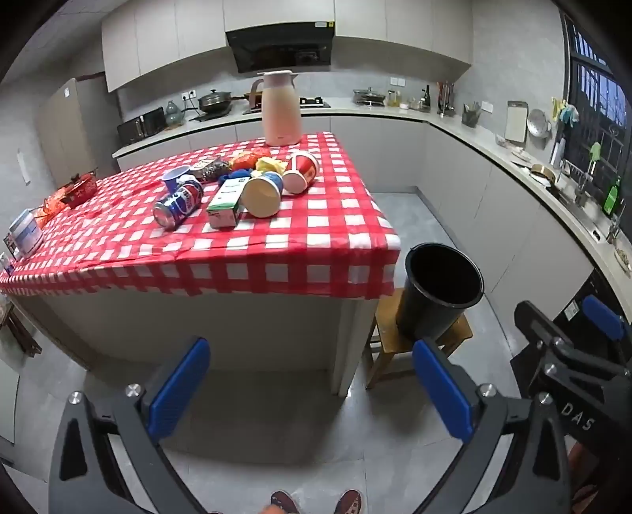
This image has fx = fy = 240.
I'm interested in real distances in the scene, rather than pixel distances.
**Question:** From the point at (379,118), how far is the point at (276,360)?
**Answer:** Around 191.1 cm, point to point.

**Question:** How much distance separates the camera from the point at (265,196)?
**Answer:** 38.9 cm or so.

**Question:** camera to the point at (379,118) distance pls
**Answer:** Around 164.8 cm.

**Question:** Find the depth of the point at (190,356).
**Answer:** About 9.4 cm.

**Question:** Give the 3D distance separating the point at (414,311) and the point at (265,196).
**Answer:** My estimate is 48.3 cm.

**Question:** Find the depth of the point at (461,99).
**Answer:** Roughly 162.7 cm.

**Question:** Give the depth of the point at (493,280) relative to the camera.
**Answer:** The camera is 118.2 cm from the point at (493,280).

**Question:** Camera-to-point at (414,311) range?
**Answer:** Estimated at 60.4 cm.

